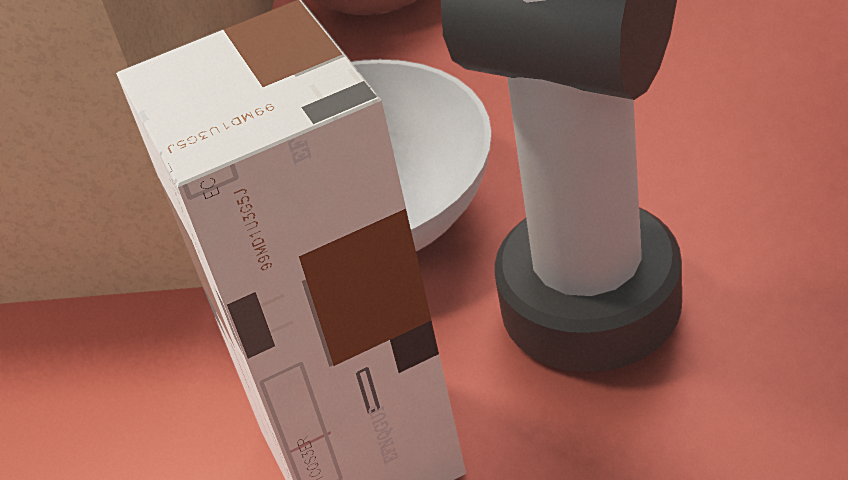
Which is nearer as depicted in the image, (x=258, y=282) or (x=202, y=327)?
(x=258, y=282)

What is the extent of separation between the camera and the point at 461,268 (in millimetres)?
629

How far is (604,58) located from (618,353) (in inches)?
6.36

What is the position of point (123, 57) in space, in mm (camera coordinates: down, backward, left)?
(-79, -547, 130)

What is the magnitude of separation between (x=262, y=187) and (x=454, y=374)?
0.209 metres

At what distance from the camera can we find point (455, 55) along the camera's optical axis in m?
0.480

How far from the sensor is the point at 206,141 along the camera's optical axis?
39.7 centimetres

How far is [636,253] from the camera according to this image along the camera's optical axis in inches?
21.92

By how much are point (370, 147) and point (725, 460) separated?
0.221 metres

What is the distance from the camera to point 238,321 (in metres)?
0.429

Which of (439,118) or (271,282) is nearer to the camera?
(271,282)

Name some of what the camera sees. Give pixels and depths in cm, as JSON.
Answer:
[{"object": "box", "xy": [302, 245], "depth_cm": 42.1}]

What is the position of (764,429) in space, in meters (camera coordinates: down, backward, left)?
(0.080, -0.535, -0.144)

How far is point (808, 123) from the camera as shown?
2.181ft

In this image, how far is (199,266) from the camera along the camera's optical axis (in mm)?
465

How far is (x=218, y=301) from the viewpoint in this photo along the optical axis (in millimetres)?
445

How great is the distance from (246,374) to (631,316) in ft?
0.561

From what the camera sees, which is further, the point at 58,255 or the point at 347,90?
the point at 58,255
